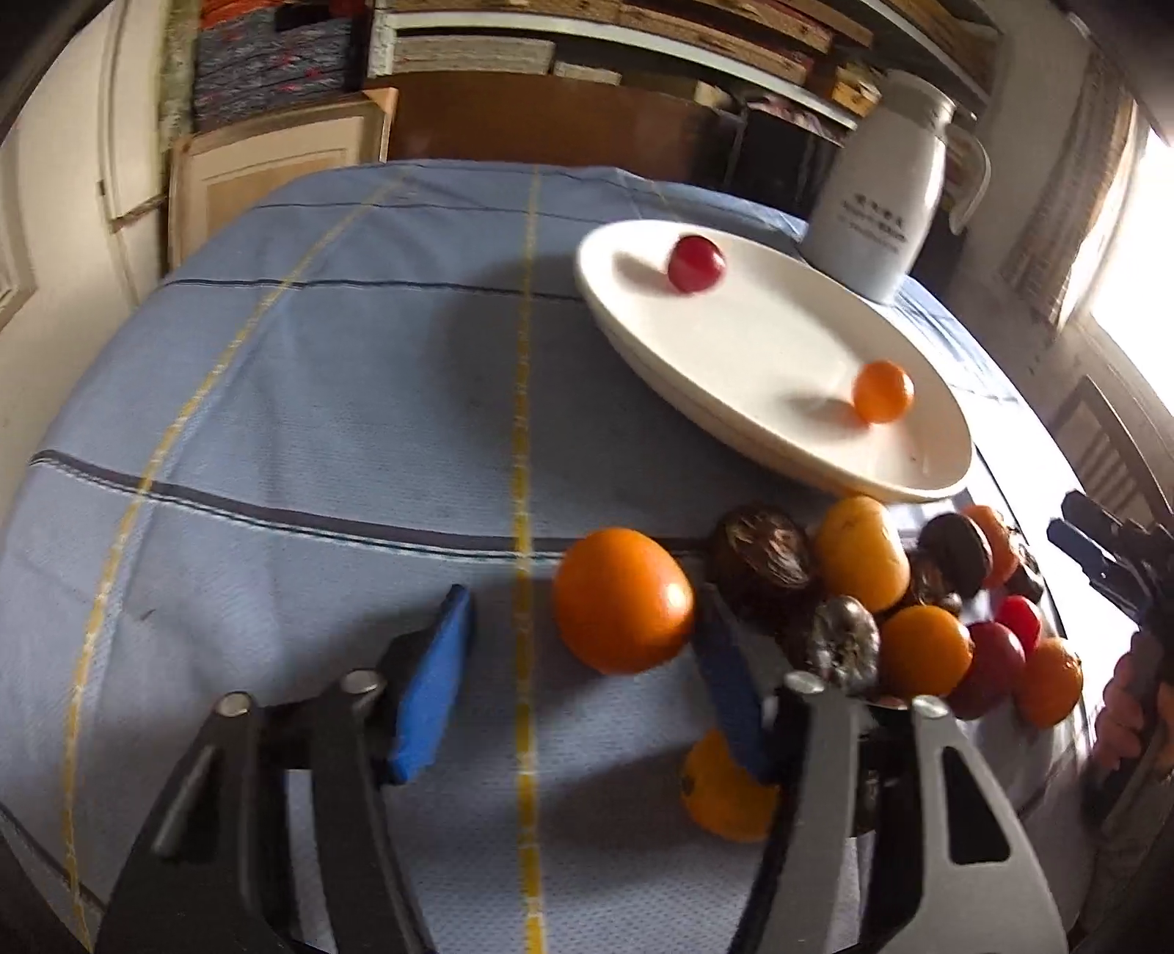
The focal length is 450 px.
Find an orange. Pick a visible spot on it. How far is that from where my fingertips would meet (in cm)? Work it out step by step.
Where the fingertips would meet: at (580, 601), depth ≈ 13.1 cm
Orange: at (621, 594), depth ≈ 10.3 cm
Ahead = object depth - fingertip depth = 10.3 - 13.1 = -2.8 cm
Right of the fingertips ≈ 1.0 cm
Down from the fingertips ≈ -0.9 cm
Total distance = √(ahead² + right² + down²) = √((-2.8)² + 1.0² + (-0.9)²) = 3.1 cm
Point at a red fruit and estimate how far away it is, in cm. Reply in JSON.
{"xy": [695, 260], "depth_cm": 24.7}
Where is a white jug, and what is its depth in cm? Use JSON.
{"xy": [882, 190], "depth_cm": 33.1}
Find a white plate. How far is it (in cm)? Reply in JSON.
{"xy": [760, 359], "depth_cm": 24.0}
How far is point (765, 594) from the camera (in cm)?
13.0
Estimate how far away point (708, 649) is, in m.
0.100
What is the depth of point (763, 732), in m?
0.065
